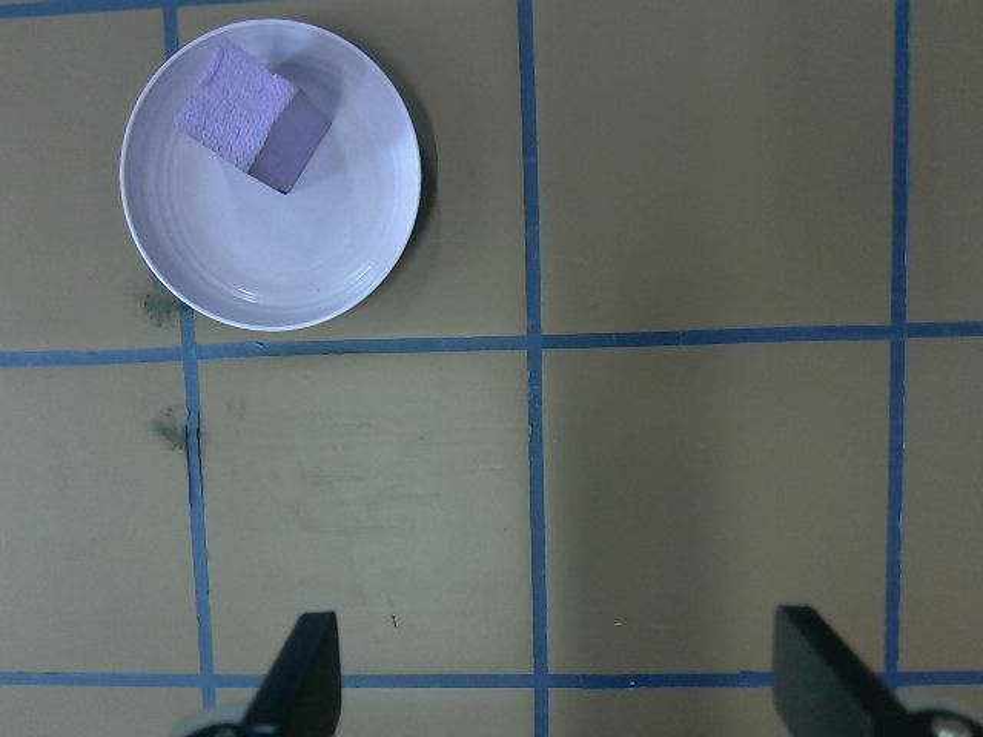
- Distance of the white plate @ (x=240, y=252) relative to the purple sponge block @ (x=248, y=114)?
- About 10.2 cm.
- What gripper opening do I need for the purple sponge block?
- About 7.8 cm.
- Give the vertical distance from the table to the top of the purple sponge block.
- About 6.6 cm.
